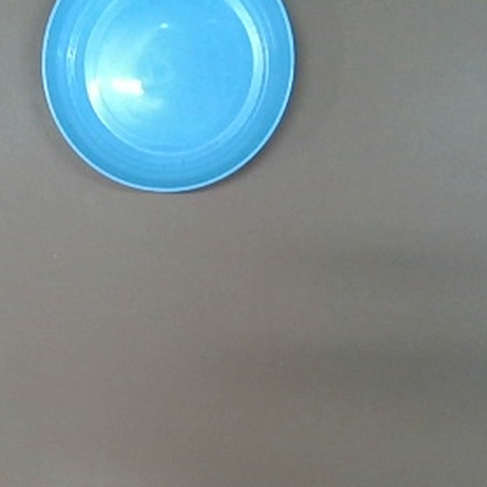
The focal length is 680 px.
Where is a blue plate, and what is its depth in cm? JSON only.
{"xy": [168, 44], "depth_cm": 54.9}
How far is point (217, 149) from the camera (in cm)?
55.6
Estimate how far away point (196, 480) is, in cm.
62.2
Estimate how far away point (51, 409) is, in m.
0.618
